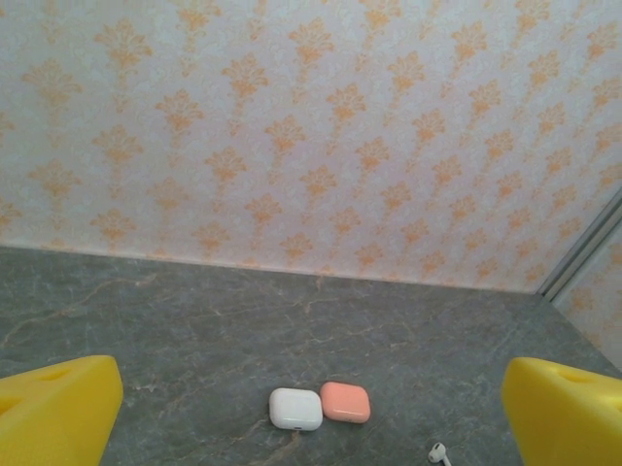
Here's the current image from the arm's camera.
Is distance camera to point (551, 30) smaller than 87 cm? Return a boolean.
true
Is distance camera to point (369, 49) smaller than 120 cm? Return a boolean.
true
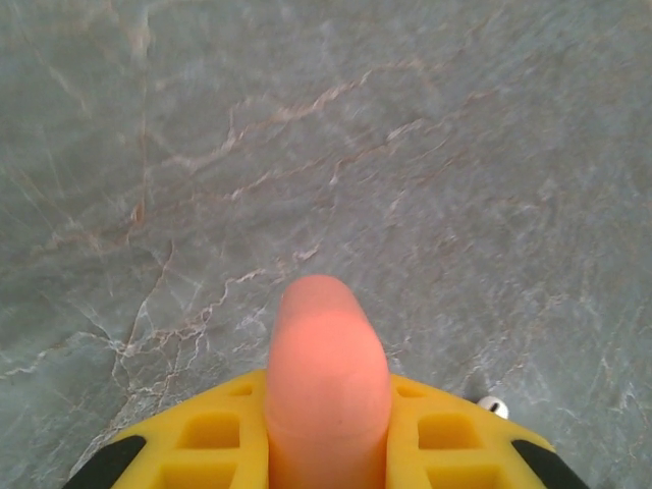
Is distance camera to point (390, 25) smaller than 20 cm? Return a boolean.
false
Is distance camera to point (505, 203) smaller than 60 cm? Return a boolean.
true
